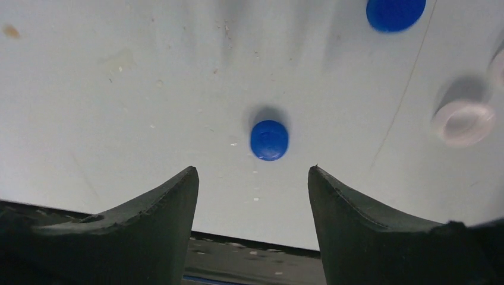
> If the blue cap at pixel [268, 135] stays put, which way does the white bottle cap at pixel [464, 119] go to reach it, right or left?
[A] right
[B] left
B
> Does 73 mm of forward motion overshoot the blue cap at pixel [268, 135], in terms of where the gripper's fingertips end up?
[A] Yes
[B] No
A
